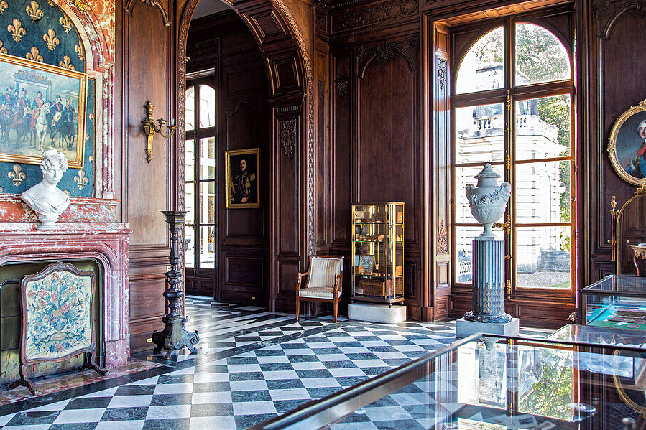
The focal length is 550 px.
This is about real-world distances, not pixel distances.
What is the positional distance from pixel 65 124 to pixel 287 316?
13.9 ft

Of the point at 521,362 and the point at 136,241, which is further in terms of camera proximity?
the point at 136,241

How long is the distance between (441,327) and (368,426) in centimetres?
568

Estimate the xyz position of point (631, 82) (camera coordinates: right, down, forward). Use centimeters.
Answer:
(356, -153, 646)

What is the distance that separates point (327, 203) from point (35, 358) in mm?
4901

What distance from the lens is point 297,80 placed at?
8.11 m

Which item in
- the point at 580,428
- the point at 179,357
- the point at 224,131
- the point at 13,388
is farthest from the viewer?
the point at 224,131

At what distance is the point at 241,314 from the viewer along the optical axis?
8.08 metres

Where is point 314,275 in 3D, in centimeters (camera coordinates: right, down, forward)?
(-13, 87, 788)

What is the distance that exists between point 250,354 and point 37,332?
201 centimetres

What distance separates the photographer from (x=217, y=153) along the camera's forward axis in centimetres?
978

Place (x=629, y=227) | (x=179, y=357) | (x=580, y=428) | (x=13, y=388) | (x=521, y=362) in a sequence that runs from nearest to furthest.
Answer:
(x=580, y=428) < (x=521, y=362) < (x=13, y=388) < (x=179, y=357) < (x=629, y=227)

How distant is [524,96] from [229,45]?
4983mm

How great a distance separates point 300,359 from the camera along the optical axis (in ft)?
17.5

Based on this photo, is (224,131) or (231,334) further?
(224,131)

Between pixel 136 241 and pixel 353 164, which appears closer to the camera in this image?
pixel 136 241

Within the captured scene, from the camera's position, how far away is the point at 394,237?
298 inches

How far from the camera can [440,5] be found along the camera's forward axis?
302 inches

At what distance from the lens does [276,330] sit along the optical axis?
680cm

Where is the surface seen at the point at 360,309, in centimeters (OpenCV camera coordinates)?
(52, 132, 768)

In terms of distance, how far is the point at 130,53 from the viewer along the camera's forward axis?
5.50 metres

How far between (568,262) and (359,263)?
8.92 ft

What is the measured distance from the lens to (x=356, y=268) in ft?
25.5
